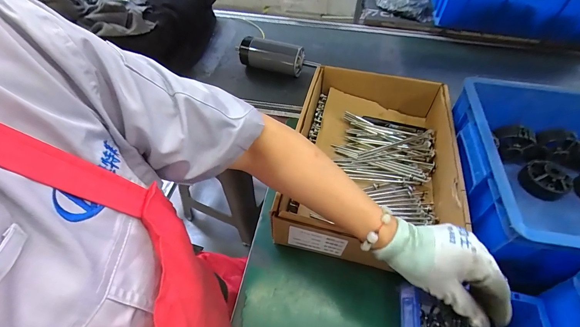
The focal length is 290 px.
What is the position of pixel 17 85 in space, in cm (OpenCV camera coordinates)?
(-15.1, -4.3, 16.1)

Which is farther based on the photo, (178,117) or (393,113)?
(393,113)

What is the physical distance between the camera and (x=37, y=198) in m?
0.155

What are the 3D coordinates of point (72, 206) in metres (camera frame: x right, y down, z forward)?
(-0.129, 0.025, 0.171)

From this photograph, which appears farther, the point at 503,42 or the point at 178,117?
the point at 503,42

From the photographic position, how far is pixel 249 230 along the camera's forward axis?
1.107 metres

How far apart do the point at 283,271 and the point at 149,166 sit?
274 millimetres

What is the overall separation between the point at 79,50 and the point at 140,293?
166 mm

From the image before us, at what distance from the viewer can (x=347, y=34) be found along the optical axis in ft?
3.148

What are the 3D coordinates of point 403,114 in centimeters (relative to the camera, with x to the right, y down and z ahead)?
(25.0, -10.7, 63.5)

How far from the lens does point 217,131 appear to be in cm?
27.9

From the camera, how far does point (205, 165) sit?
0.292 m

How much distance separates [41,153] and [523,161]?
0.708 meters

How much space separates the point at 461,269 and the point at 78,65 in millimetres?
360

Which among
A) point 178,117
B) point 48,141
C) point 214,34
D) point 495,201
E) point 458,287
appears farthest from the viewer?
point 214,34

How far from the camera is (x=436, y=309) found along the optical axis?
403 mm

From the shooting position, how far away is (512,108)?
1.765ft

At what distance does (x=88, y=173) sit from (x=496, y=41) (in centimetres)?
115.9

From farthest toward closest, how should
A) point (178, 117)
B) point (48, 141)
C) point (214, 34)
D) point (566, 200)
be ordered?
point (214, 34) > point (566, 200) > point (178, 117) > point (48, 141)

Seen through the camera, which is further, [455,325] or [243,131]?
[455,325]

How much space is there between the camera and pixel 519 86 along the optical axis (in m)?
0.500

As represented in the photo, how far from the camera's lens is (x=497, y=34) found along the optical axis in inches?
36.50

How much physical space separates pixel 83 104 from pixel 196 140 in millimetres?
98
